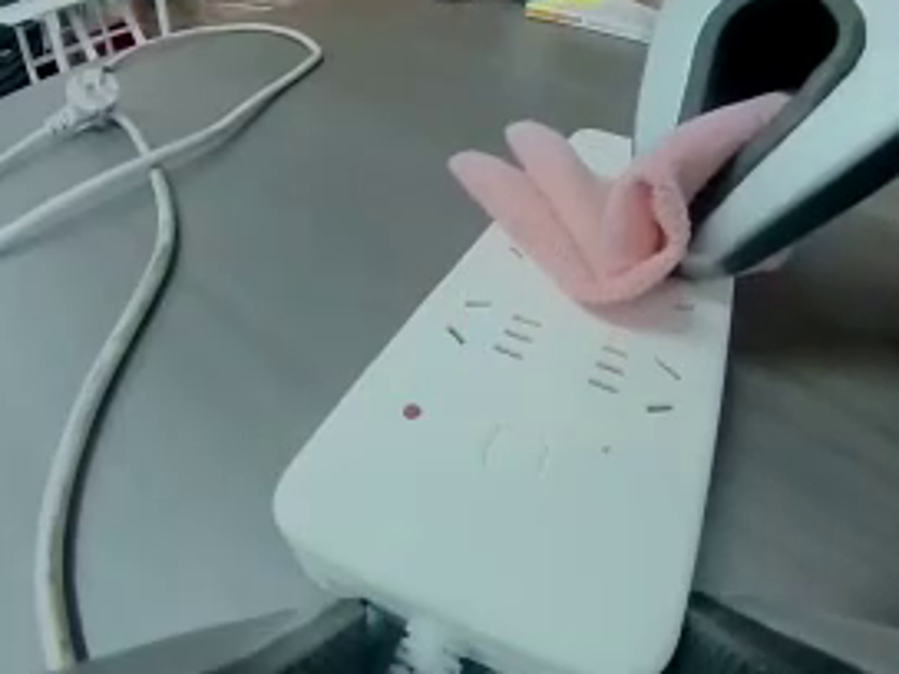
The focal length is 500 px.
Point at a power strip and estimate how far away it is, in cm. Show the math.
Position in the image: (504, 487)
Opposite edges: (327, 417), (701, 502)
Apparent size = √((701 − 327)² + (502 − 417)²) = 384 px
True size ≈ 8.6 cm
Depth = focal length × true size / apparent size = 500 × 8.6 / 384 = 11.2 cm
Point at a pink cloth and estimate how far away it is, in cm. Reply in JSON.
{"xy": [606, 239], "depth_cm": 13.5}
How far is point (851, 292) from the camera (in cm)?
21.6
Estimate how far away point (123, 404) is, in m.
0.138
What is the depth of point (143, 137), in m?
0.258
